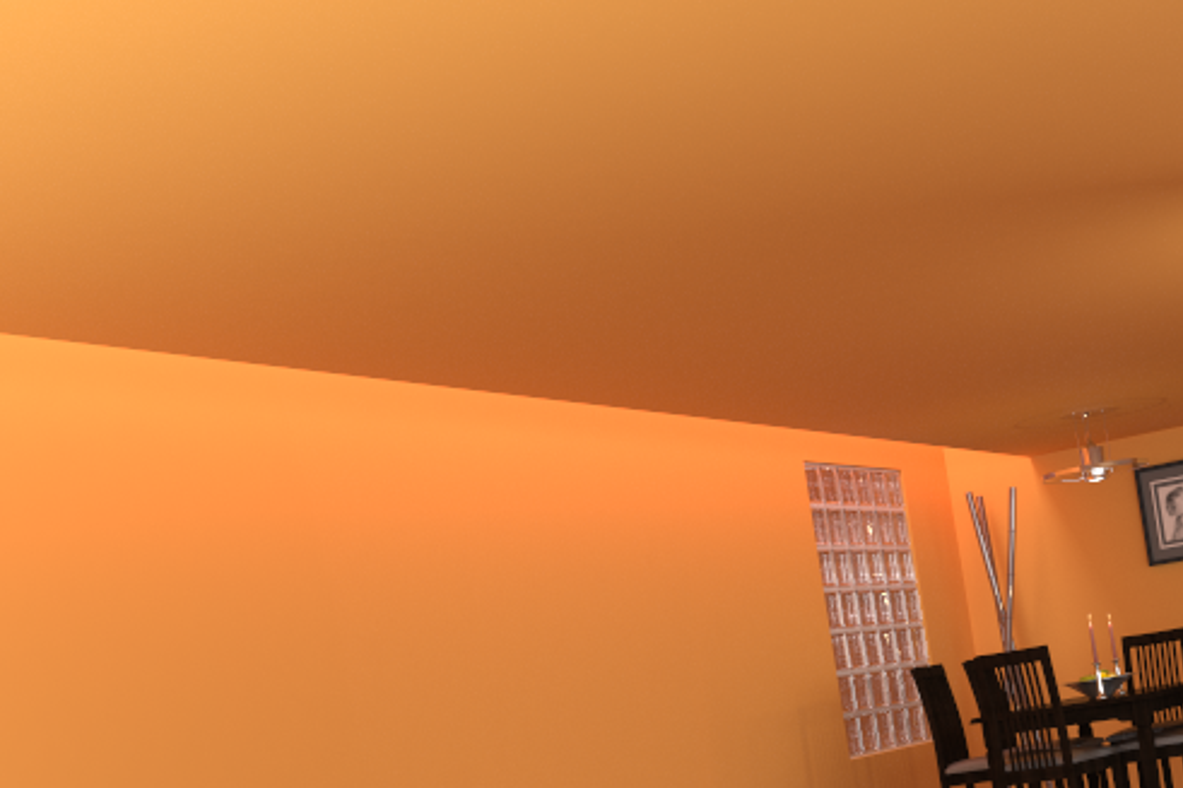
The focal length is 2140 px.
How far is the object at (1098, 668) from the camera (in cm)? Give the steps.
Edge pixels: (1089, 614), (1103, 698)
Real span ≈ 31.8 cm
Span in the image = √((1103 - 1089)² + (698 - 614)²) = 85 px
Distance = focal length × real span / span in the image = 2140 × 31.8 / 85 = 800.6 cm
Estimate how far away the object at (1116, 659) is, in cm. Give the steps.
Edge pixels: (1109, 614), (1123, 695)
Real span ≈ 33.0 cm
Span in the image = √((1123 - 1109)² + (695 - 614)²) = 82 px
Distance = focal length × real span / span in the image = 2140 × 33.0 / 82 = 861.2 cm
